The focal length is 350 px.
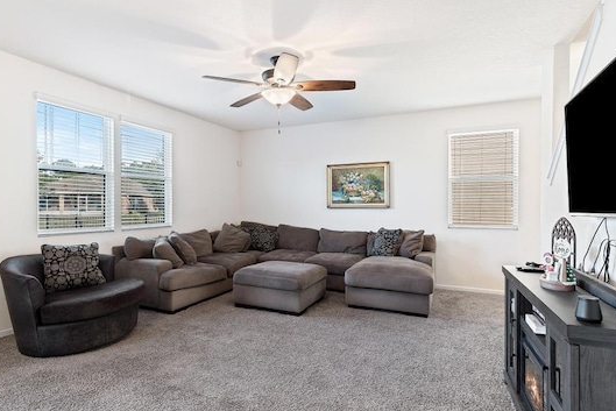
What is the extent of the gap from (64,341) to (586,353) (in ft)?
10.5

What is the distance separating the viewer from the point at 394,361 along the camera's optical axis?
2.66 meters

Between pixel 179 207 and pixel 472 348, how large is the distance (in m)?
4.13

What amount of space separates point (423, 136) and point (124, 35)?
4.05 meters

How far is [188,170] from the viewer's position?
5.34m

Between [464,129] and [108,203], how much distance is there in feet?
15.7

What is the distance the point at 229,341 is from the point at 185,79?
2.80 m

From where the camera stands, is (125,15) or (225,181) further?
(225,181)

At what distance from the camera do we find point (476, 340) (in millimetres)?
3118

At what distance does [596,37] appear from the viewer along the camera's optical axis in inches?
87.9

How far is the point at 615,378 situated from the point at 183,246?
13.4ft

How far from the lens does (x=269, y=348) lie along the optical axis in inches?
113

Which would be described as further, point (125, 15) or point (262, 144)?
point (262, 144)

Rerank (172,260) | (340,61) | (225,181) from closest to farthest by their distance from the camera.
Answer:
(340,61) < (172,260) < (225,181)

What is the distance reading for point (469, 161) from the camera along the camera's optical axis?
506 cm

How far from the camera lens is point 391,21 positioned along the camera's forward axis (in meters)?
2.75

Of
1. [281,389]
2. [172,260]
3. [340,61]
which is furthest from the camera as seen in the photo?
[172,260]

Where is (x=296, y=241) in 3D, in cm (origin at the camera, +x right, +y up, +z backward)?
(-20, -60, -575)

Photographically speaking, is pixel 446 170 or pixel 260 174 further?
pixel 260 174

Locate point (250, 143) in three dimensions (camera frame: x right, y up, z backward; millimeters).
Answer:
(-1078, 1140, -6544)

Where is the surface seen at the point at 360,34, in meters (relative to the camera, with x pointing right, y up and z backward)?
(0.41, 1.38, -2.93)

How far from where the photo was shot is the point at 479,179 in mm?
5002

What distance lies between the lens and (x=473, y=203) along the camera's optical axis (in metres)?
5.04
